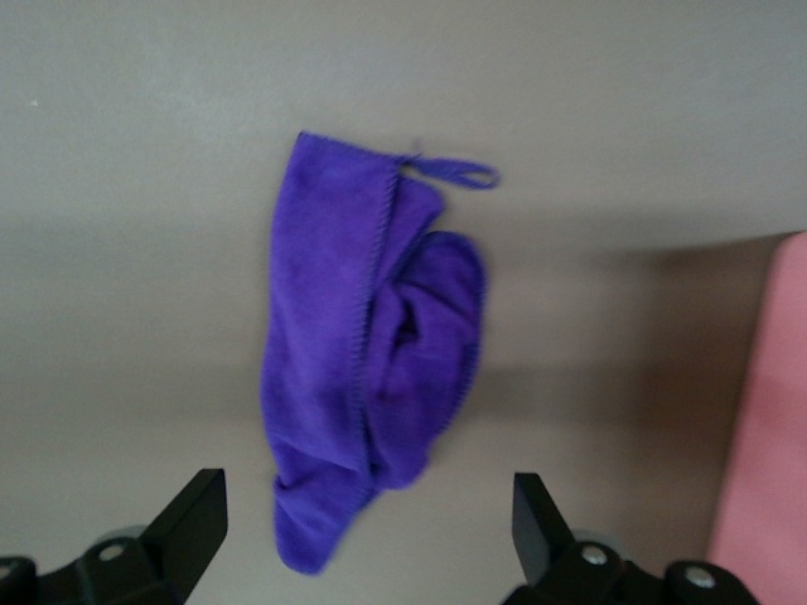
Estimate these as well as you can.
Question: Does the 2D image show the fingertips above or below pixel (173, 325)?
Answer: below

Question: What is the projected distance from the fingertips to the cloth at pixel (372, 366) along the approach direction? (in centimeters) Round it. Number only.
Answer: 7

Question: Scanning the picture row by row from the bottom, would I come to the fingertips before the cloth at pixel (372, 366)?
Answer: yes

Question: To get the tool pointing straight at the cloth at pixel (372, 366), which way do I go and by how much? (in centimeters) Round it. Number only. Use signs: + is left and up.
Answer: [+0, +2]

